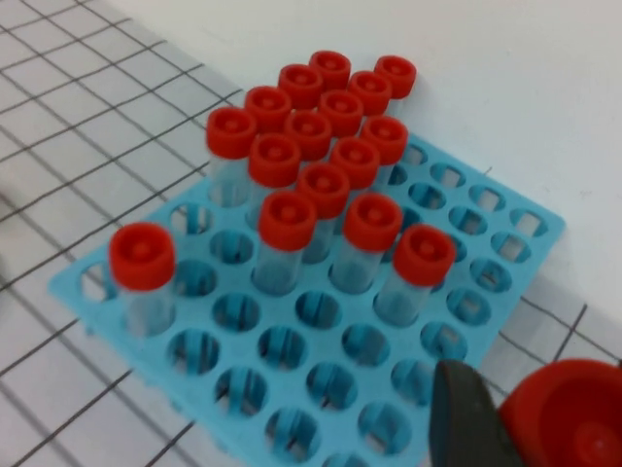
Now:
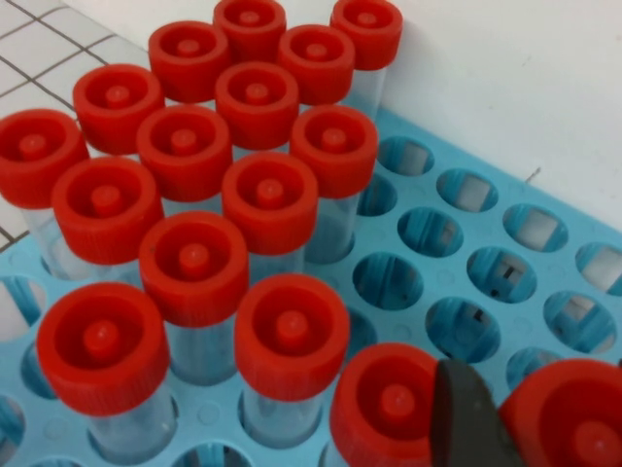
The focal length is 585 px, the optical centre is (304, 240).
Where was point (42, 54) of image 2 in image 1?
[145, 76]
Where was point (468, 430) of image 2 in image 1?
on the gripper
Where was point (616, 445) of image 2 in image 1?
on the gripper
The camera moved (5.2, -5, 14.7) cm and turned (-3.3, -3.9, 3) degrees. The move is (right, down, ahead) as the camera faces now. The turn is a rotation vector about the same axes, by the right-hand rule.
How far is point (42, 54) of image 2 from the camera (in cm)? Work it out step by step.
In image 1: (145, 76)
Lens distortion: small
With the camera's turn undone = (145, 76) rotated by (3.3, 3.9, -3) degrees = (175, 50)
Shift in x = 175 - 42 = 133 px
Pixels from centre = 175 - 304 = -129 px
Depth = (focal length * move right - pixels from centre * move ahead) / shift = (585 * 5.2 - (-129) * 14.7) / 133 = (3042 - (-1896.3)) / 133 = 4938.3 / 133 = 37.1 cm
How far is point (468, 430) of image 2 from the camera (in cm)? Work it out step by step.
In image 1: it moves with the camera, so can't triangulate
Depth: about 8.5 cm
